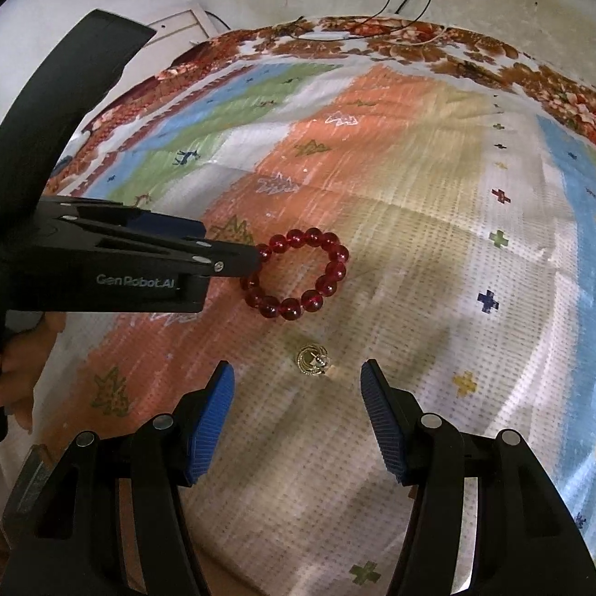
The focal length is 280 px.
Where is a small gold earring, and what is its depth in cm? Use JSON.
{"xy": [312, 361], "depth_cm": 15.5}
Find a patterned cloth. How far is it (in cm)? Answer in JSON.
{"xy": [440, 206], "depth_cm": 19.5}
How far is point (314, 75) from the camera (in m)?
0.386
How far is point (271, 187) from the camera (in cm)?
23.8
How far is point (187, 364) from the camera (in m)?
0.165
